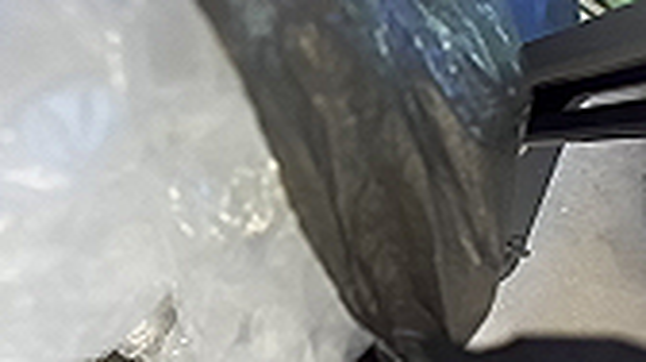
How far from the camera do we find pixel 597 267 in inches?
44.86

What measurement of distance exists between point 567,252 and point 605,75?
112.3 centimetres

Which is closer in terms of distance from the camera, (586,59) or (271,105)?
(271,105)

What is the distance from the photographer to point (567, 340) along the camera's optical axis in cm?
8.1

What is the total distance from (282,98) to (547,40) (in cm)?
21.3

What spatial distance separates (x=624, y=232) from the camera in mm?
1164

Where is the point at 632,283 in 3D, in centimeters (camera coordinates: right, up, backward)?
(105.9, -34.8, -119.1)

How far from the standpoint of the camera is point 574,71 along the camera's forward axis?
0.689ft

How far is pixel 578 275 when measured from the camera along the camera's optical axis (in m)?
1.118

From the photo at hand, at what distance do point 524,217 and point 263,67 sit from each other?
57.7cm

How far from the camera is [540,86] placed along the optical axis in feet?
0.735

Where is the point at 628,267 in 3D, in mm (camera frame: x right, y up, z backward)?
(1035, -292, -1179)

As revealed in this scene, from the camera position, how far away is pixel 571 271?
111.0 centimetres

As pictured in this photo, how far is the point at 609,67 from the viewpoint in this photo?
0.198m

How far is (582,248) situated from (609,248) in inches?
4.51
